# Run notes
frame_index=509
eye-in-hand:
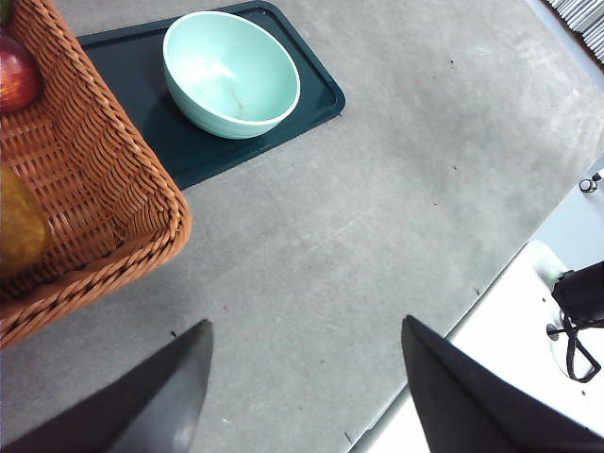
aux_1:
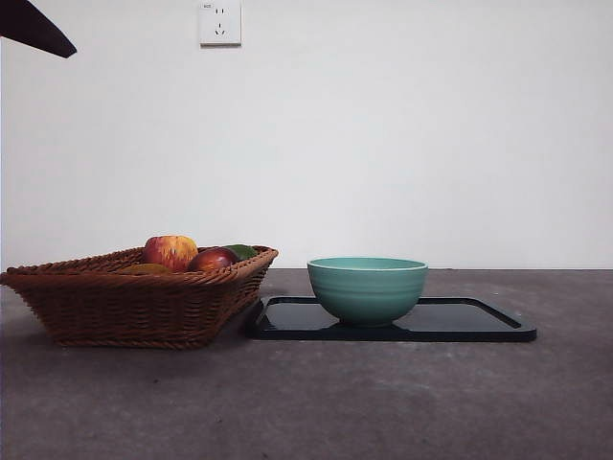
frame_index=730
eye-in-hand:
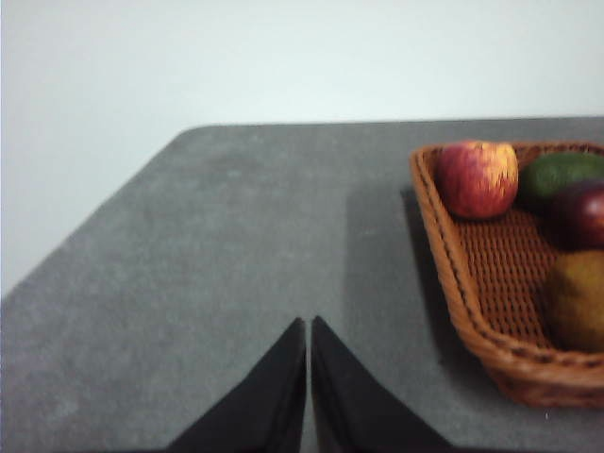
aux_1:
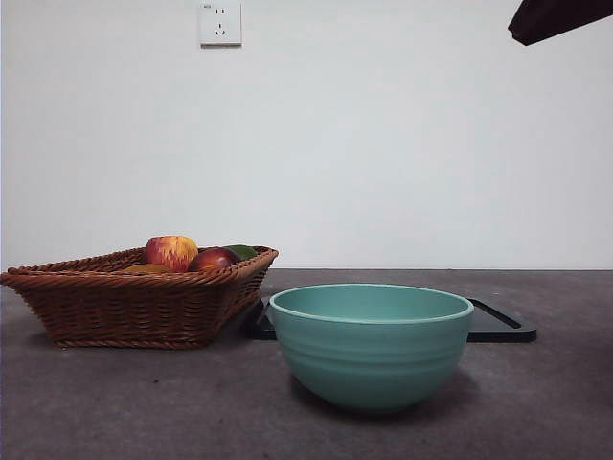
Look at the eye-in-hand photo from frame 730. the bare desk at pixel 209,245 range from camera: 39.9 centimeters
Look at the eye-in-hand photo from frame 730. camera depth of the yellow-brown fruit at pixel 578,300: 25.1 centimeters
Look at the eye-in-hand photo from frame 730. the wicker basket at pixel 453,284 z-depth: 24.3 centimeters
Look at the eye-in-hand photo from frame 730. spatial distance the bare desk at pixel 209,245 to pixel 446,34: 48.5 centimeters
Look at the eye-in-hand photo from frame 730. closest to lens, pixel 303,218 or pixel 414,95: pixel 303,218
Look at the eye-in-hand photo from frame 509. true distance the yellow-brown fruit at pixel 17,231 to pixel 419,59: 54.2 centimeters
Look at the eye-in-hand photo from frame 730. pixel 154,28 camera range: 64.8 centimeters
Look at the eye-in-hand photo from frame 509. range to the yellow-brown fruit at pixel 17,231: 21.1 centimeters
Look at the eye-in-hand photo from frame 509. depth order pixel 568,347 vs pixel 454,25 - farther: pixel 454,25
